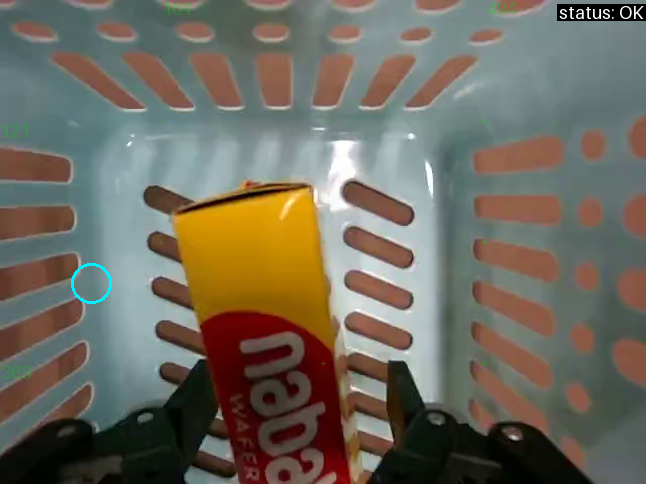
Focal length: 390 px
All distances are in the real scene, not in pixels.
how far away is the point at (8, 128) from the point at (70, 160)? about 33 mm
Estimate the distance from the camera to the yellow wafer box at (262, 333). about 97 mm
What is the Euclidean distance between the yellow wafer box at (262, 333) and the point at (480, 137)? about 123 mm
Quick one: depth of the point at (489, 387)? about 171 mm
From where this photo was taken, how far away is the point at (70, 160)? about 156 mm
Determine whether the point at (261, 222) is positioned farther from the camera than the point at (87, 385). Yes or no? no
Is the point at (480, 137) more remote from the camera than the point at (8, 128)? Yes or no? yes
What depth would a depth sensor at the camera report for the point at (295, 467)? about 100 mm
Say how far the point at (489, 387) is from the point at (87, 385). about 175 mm
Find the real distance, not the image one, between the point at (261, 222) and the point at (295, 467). about 64 mm
